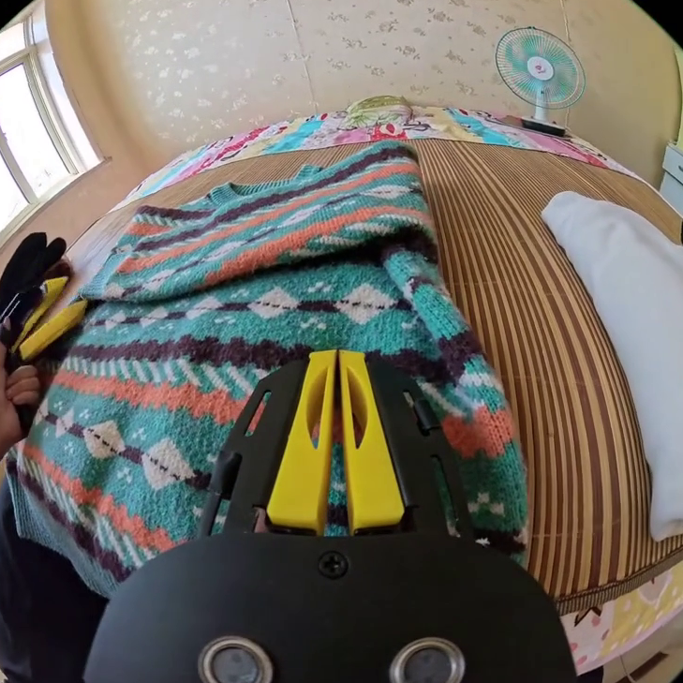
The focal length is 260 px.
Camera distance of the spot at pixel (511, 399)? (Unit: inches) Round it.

6 in

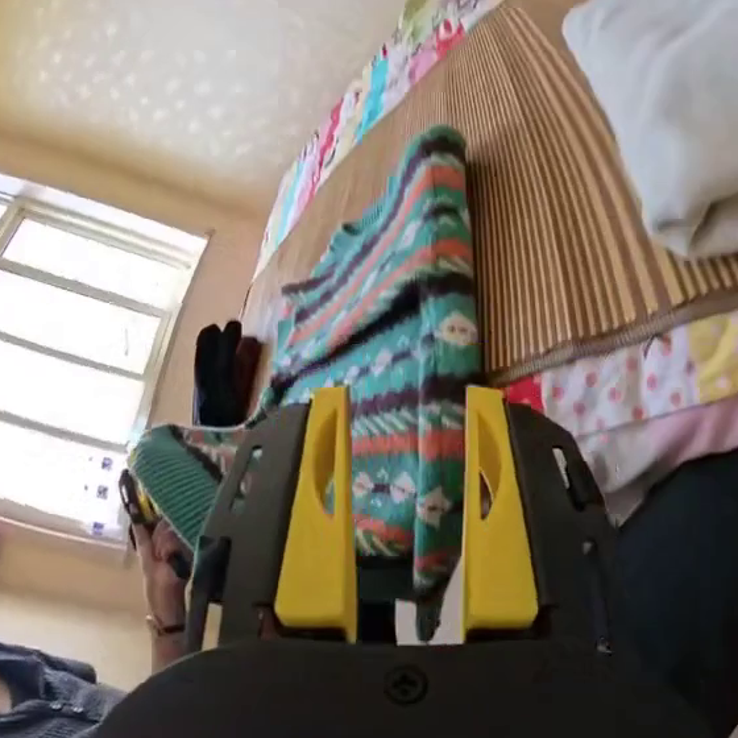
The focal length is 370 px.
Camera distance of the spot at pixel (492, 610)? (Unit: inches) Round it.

2 in

